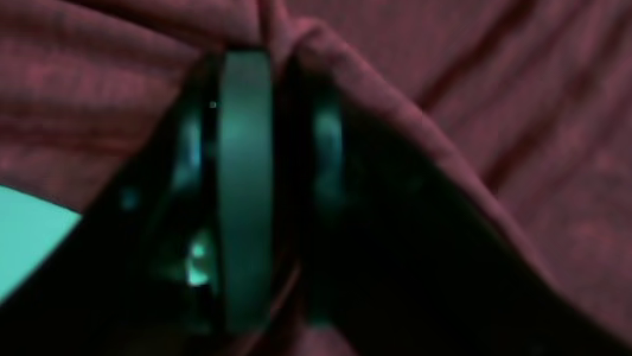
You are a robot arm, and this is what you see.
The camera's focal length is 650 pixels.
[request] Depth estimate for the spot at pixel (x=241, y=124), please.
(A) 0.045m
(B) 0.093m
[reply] (B) 0.093m
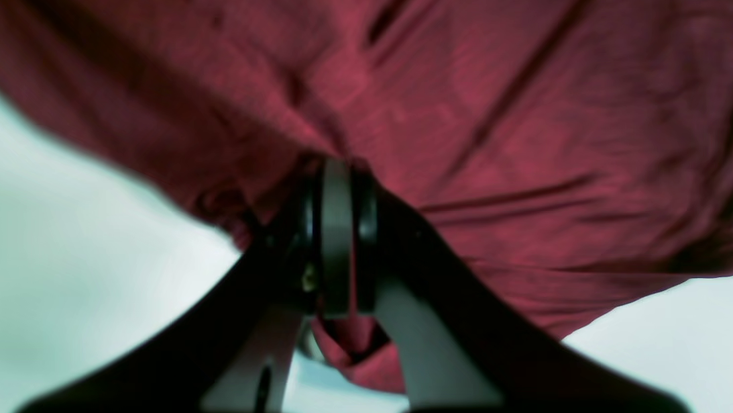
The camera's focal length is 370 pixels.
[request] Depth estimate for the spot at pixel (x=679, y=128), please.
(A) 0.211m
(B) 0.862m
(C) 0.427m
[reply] (A) 0.211m
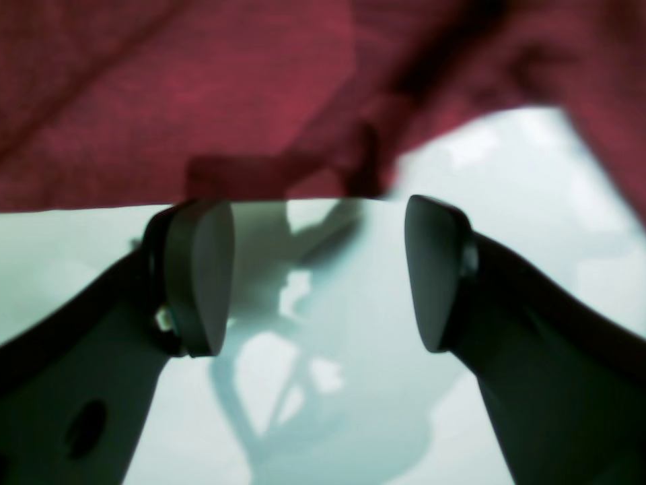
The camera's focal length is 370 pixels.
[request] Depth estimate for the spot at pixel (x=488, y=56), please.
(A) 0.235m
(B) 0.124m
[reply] (B) 0.124m
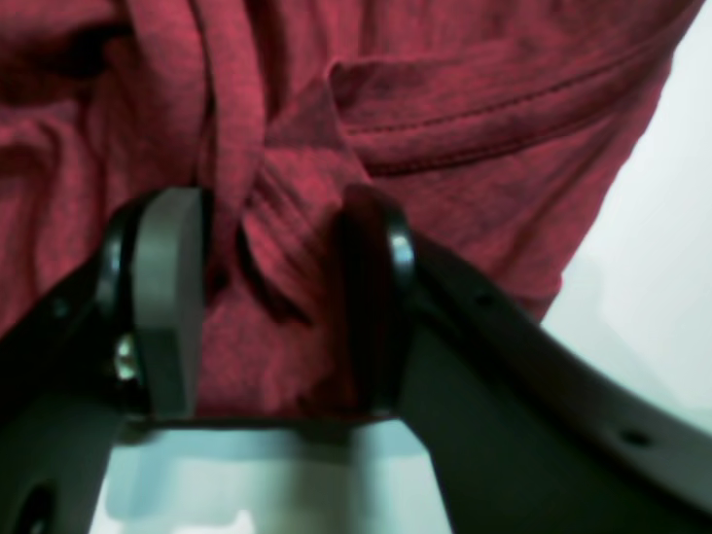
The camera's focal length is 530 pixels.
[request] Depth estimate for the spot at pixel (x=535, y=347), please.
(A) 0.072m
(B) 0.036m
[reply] (A) 0.072m
